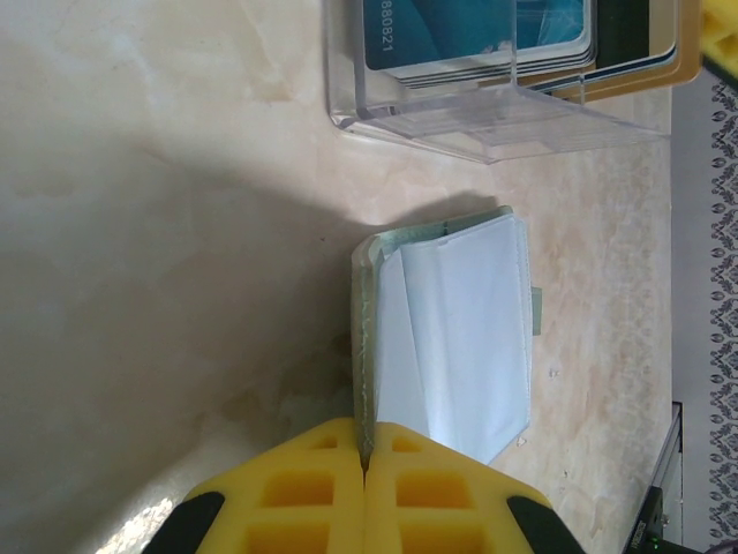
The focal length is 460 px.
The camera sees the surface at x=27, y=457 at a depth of 8cm.
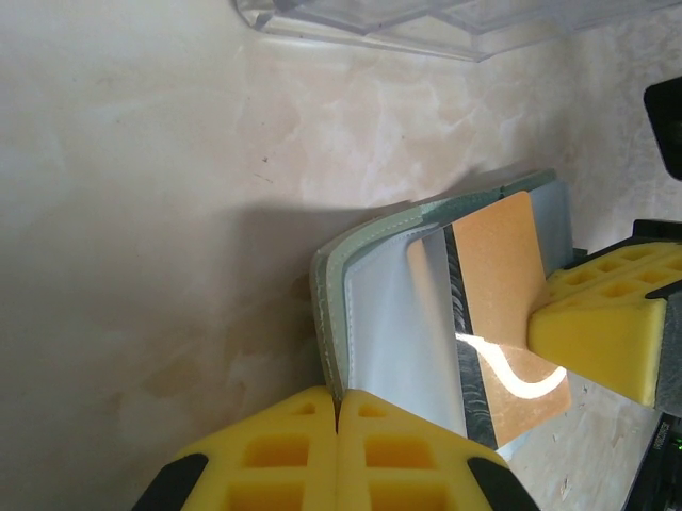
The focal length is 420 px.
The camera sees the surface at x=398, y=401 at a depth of 12cm.
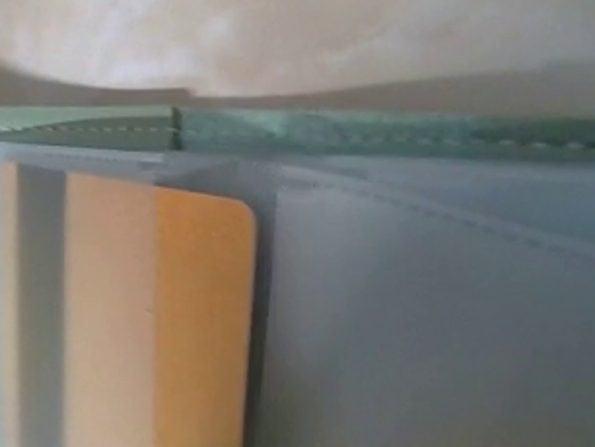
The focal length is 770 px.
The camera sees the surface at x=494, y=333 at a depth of 8cm.
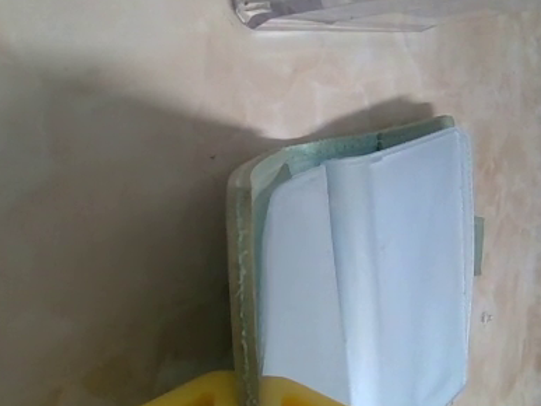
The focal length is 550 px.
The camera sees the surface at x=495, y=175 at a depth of 26cm.
